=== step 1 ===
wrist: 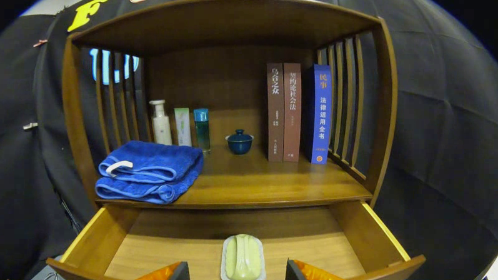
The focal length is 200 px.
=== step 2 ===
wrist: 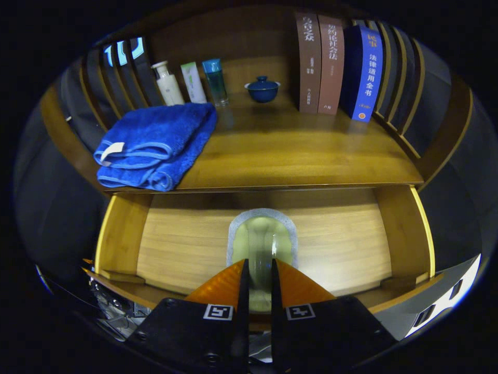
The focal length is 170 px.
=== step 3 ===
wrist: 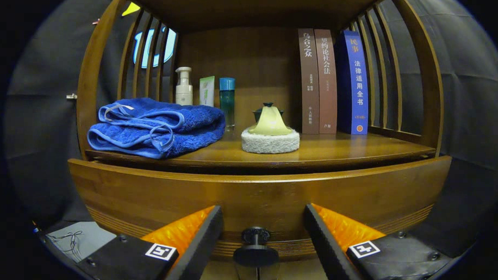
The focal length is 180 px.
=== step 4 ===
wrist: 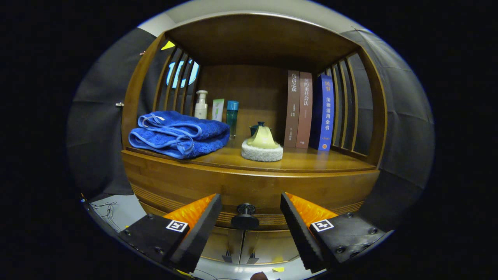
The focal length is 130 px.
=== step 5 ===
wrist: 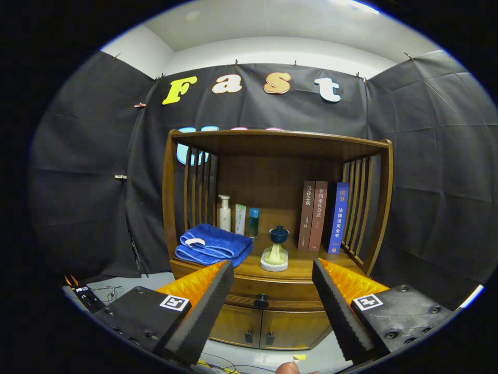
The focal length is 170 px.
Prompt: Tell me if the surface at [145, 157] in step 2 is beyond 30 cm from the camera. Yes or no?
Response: No.

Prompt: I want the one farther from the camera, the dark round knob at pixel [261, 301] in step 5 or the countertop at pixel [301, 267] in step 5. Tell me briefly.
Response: Probably the countertop.

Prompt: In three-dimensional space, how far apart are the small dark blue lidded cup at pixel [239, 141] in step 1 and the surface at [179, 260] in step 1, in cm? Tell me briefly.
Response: Roughly 33.8 cm in a straight line.

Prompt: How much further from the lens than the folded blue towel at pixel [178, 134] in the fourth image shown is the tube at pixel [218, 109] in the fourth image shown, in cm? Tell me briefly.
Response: Around 22.3 cm, I think.

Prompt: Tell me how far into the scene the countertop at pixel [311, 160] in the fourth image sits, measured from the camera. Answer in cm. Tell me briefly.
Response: 22.7 cm or so.

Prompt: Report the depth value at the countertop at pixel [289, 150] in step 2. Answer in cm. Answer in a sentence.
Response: The camera is 22.0 cm from the countertop at pixel [289, 150] in step 2.

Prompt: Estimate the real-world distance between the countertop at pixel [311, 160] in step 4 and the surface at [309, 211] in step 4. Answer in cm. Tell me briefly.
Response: Roughly 15.3 cm.

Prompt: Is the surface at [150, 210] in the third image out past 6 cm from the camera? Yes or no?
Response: Yes.

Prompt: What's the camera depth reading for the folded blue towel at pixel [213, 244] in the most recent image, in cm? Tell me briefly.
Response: Somewhere near 43.1 cm.

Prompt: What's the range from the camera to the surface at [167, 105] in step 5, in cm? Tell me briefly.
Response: Looks like 114.7 cm.

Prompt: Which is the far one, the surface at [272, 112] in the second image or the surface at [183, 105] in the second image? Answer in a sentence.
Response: That would be the surface at [272, 112] in the second image.

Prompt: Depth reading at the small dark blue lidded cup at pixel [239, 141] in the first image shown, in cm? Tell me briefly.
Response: 50.9 cm, roughly.

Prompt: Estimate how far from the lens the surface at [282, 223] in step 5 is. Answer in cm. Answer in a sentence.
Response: The camera is 68.4 cm from the surface at [282, 223] in step 5.

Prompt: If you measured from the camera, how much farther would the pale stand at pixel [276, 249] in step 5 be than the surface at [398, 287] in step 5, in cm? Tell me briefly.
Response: By about 37.0 cm.

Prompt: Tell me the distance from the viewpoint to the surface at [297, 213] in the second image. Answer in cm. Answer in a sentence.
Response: I'd say 28.5 cm.

